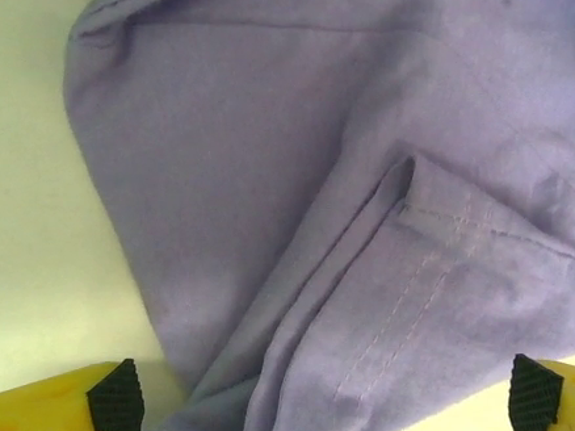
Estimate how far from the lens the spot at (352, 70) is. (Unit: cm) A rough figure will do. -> 14 cm.
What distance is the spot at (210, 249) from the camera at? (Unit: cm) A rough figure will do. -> 13 cm.
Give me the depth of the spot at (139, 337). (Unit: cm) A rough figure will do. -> 13 cm.
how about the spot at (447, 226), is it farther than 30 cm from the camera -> No.
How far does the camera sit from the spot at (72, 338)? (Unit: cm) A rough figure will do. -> 13 cm.
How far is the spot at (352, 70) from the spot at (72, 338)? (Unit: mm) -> 98 mm.
